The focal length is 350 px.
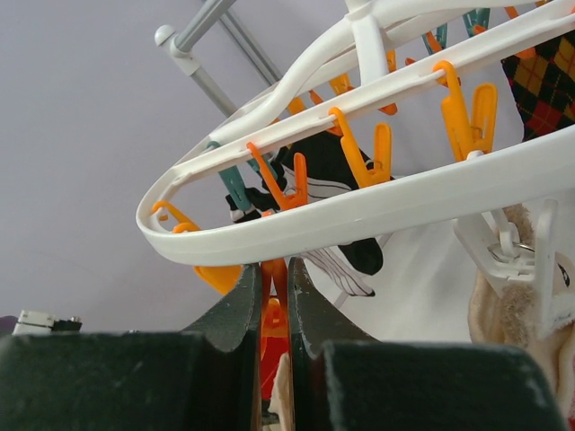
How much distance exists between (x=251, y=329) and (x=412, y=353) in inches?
1.97

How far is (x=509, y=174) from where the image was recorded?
4.11 inches

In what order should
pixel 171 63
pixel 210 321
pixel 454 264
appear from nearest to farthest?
pixel 210 321
pixel 454 264
pixel 171 63

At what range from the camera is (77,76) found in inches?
24.76

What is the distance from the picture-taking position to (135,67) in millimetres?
678

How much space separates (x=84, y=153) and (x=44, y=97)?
11.1 centimetres

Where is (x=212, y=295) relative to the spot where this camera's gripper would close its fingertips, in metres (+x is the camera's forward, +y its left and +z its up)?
(0.670, 0.171, -0.160)

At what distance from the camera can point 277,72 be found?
0.811 m

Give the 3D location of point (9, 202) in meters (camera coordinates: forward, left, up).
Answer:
(0.596, 0.476, 0.027)

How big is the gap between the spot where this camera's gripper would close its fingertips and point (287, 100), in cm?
18.3

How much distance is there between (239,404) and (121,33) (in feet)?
2.556

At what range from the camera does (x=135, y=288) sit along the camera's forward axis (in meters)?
0.726

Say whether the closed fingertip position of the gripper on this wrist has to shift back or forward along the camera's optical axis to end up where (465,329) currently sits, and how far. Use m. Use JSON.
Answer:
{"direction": "forward", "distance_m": 0.329}

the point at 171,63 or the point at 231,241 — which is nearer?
the point at 231,241

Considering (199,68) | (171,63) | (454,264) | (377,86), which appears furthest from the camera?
(171,63)

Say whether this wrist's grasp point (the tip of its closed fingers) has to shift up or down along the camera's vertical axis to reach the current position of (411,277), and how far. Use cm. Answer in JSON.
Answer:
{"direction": "down", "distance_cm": 8.1}

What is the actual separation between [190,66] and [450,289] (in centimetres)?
48.9

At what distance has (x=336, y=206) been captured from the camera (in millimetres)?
122

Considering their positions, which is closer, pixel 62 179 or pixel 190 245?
pixel 190 245

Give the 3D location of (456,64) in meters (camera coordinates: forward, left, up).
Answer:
(0.185, -0.090, 0.082)

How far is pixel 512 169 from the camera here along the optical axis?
104 mm

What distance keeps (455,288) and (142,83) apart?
0.675 meters

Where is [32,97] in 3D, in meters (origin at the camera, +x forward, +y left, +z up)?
(0.597, 0.438, 0.208)

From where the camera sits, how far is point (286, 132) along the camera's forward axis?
236 mm

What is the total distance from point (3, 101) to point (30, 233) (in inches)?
8.79

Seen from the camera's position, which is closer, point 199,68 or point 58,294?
point 199,68

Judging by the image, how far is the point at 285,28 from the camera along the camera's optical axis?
687mm
